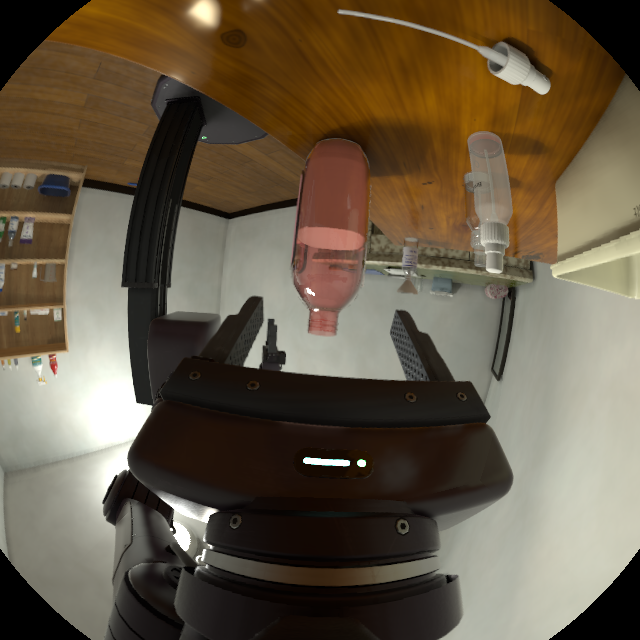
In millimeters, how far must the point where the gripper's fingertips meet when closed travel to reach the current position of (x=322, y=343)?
1896

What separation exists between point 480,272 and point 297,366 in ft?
5.695

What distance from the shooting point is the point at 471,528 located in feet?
2.153

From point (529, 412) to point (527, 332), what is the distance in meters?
0.401

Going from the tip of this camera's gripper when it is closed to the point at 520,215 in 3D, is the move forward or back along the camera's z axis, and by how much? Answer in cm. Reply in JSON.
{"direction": "forward", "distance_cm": 6.6}

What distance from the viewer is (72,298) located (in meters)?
1.226

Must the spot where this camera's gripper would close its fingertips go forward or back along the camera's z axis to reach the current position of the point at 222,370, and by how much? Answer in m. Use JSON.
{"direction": "back", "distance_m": 0.090}

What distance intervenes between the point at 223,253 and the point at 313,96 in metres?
2.886

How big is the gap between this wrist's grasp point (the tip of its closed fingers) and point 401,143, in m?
0.173

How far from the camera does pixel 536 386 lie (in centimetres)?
62.0

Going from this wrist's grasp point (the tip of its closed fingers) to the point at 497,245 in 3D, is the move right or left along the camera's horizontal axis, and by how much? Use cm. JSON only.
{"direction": "right", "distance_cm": 12.0}

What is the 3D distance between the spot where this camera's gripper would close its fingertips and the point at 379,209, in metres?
0.278

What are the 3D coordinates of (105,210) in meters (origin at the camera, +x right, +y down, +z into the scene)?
(-1.923, -0.982, 1.338)

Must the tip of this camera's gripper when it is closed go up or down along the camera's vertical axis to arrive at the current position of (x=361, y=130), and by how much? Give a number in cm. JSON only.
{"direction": "up", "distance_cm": 16.1}

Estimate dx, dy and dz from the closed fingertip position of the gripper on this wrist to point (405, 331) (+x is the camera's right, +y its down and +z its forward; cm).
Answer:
(4.5, 1.0, -2.8)

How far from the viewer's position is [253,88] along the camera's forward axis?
0.107m

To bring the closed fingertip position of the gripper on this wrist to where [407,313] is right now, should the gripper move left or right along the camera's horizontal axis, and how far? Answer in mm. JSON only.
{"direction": "right", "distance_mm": 53}

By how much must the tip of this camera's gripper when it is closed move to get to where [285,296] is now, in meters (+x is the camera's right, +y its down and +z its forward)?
(-0.333, -0.219, 2.061)

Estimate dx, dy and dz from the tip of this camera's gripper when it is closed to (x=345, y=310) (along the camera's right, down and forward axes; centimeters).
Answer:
(20.1, -7.4, 175.7)

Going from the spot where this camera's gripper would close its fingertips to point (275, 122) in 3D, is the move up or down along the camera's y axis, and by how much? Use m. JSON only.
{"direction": "up", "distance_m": 0.168}
